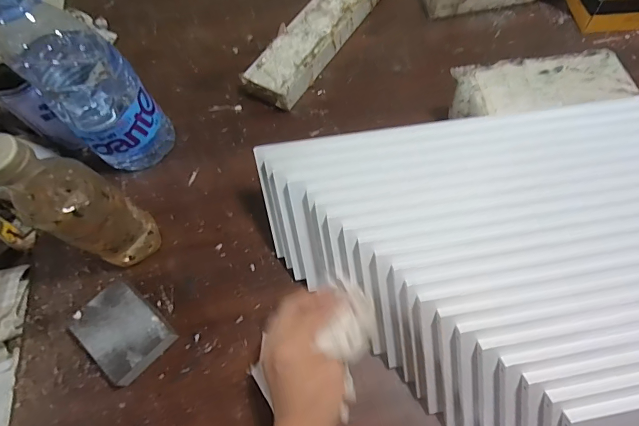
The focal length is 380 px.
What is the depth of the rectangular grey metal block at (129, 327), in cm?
42.9
